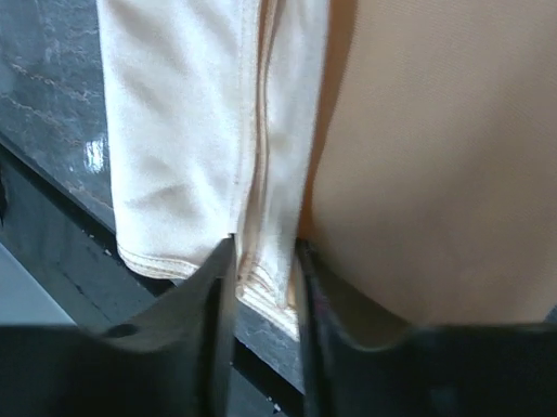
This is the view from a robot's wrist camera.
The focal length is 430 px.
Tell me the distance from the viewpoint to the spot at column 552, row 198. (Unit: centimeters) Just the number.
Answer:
9.7
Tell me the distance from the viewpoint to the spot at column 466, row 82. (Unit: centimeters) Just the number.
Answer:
9.6
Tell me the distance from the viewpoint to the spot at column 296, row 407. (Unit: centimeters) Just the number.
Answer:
20.5
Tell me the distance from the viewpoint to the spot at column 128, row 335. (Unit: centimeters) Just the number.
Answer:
6.9
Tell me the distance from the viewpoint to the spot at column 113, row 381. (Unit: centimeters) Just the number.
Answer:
4.3
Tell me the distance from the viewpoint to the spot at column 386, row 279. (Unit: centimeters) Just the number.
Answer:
12.9
